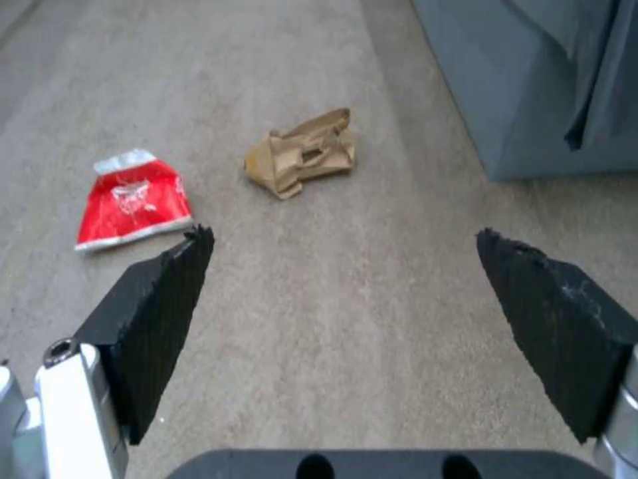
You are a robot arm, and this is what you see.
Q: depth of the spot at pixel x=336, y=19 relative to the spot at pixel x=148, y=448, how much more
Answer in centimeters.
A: approx. 46.5 cm
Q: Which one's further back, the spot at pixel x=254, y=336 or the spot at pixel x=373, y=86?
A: the spot at pixel x=373, y=86
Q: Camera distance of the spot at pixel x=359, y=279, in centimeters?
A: approx. 42.0 cm
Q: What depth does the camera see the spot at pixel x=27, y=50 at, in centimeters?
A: approx. 80.9 cm
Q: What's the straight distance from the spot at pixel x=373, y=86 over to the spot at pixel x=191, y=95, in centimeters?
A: approx. 37.2 cm
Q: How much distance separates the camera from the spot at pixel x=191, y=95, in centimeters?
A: approx. 66.3 cm
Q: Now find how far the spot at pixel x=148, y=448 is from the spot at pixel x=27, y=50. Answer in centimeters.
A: approx. 90.0 cm
